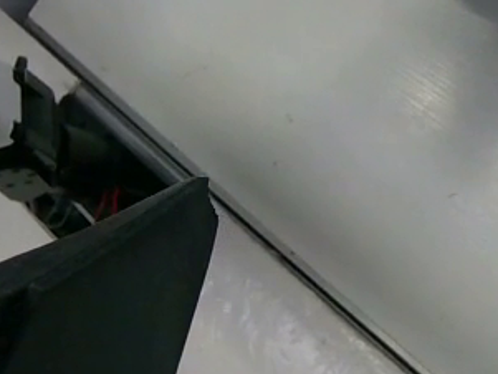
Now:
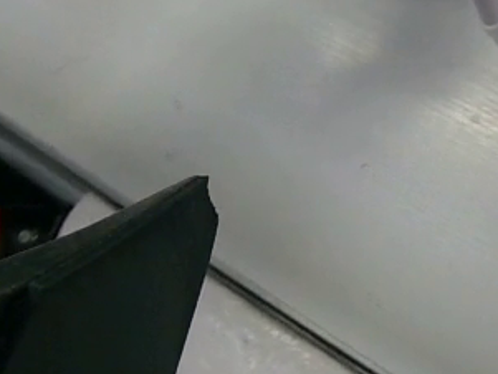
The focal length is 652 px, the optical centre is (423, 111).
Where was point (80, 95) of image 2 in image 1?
[202, 99]
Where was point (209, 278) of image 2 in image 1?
[295, 280]
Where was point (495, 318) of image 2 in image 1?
out of view
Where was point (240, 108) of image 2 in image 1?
[345, 129]
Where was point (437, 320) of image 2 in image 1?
out of view
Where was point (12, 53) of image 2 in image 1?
[148, 55]
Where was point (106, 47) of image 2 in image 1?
[232, 59]
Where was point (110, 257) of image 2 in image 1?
on the gripper
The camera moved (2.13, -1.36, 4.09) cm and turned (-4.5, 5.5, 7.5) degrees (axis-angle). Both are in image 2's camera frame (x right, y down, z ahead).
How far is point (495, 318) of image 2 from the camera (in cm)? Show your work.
Match in image 1: out of view, so can't triangulate
Depth ~ 39.9 cm
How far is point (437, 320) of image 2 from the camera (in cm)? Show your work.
Match in image 1: out of view, so can't triangulate
Depth ~ 40.9 cm
